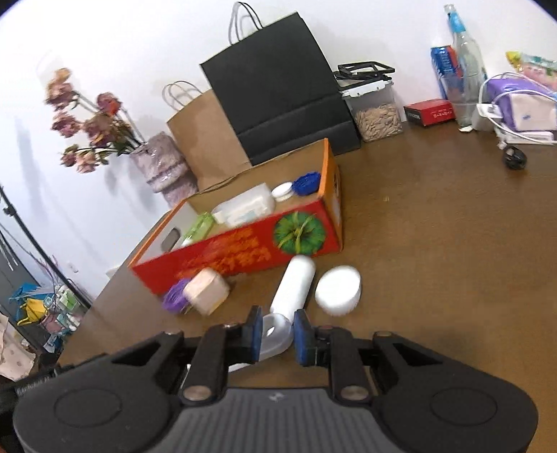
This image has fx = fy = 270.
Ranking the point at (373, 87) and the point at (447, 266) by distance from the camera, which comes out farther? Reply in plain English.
The point at (373, 87) is the more distant one.
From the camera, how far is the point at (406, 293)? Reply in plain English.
The point at (406, 293) sits about 20.5 cm away.
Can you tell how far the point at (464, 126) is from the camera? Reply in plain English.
The camera is 40.6 cm from the point at (464, 126).
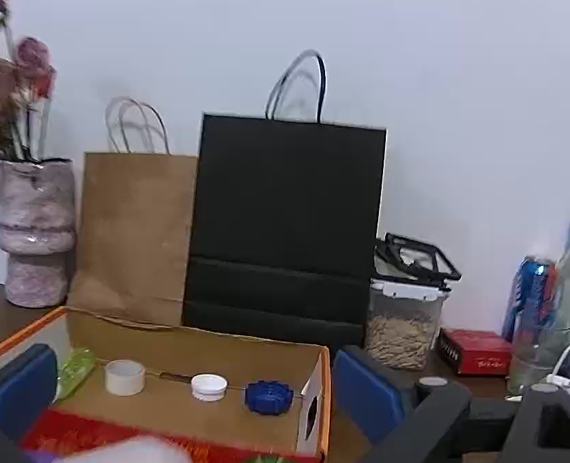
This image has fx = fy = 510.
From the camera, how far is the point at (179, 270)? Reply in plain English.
The point at (179, 270) sits about 73.5 cm away.
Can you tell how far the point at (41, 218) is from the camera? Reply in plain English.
The camera is 72.5 cm from the point at (41, 218).
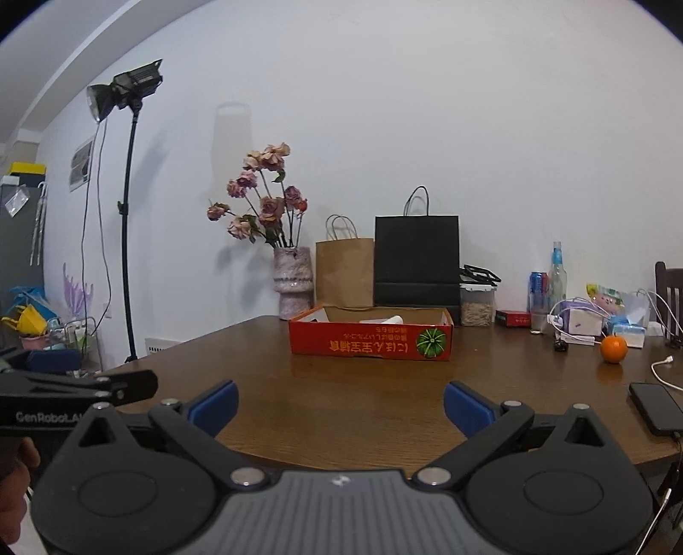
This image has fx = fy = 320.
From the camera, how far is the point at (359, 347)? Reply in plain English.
The point at (359, 347) sits about 61.4 cm away.
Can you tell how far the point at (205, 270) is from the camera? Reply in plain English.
The camera is 124.6 cm from the point at (205, 270).
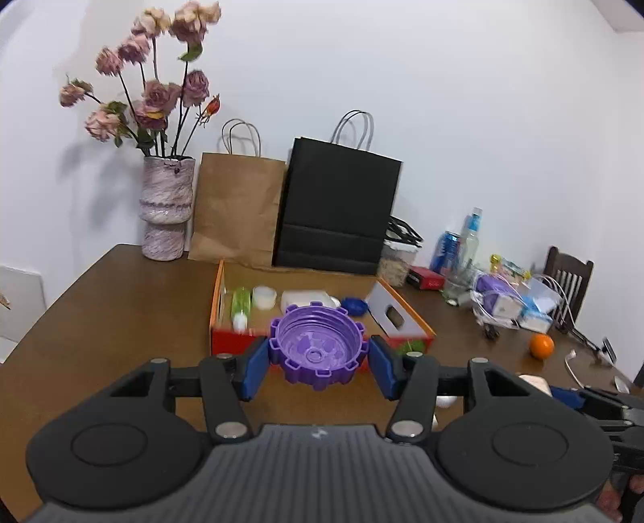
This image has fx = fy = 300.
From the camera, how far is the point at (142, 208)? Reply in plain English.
The point at (142, 208) sits about 57.8 cm away.
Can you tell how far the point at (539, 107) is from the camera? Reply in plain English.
The camera is 76.5 cm from the point at (539, 107).
